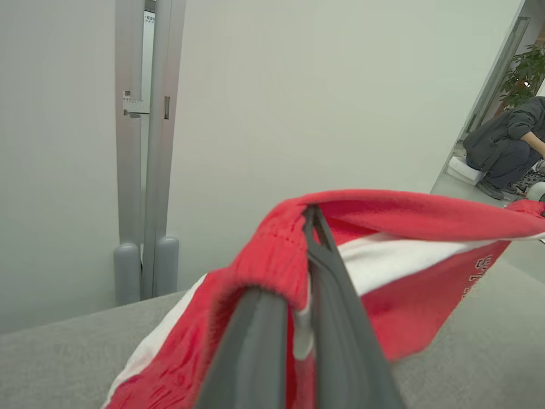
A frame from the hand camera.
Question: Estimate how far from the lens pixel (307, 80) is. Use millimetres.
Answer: Somewhere near 514 mm.

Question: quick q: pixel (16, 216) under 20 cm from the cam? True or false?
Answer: false

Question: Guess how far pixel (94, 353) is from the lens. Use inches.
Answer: Close to 8.7 in.

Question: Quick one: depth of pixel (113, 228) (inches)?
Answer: It's roughly 18.9 in from the lens.

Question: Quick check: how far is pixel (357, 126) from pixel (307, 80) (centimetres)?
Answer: I'd say 19.2 cm.

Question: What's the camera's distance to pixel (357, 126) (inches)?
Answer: Its depth is about 25.2 in.

